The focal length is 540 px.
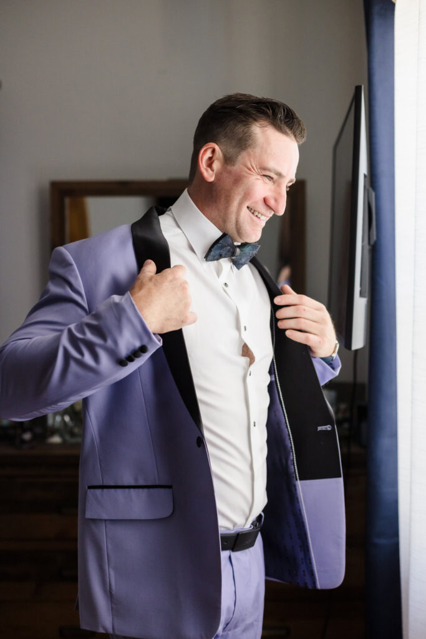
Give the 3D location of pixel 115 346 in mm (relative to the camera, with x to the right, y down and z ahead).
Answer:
(-156, 43, 870)

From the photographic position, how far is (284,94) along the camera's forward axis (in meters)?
2.62

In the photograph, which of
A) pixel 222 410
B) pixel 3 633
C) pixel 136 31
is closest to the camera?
pixel 222 410

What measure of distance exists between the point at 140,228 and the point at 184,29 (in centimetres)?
194

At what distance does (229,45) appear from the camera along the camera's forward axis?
2611 mm

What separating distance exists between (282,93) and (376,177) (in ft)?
3.31

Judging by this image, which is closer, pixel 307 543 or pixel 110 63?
pixel 307 543

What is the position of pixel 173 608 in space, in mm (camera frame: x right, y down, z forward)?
(-77, 561, 1050)

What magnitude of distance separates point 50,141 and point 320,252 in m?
1.43

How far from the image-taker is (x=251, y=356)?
1160 mm

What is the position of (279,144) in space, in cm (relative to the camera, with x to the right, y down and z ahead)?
(14, -37, 114)

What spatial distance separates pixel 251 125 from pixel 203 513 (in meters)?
0.79

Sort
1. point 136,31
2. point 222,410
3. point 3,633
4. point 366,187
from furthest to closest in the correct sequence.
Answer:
1. point 136,31
2. point 3,633
3. point 366,187
4. point 222,410

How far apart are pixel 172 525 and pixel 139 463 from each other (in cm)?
13

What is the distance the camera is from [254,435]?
3.85ft

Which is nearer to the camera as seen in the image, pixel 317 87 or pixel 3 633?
pixel 3 633

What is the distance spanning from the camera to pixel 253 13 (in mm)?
2602

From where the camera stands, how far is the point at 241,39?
2.61m

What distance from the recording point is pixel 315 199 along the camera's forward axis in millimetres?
2662

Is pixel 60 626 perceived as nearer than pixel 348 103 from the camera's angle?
Yes

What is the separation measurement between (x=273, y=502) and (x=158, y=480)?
394 mm

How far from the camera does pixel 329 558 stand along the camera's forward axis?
127 cm

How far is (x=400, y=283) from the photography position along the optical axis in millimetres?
1742
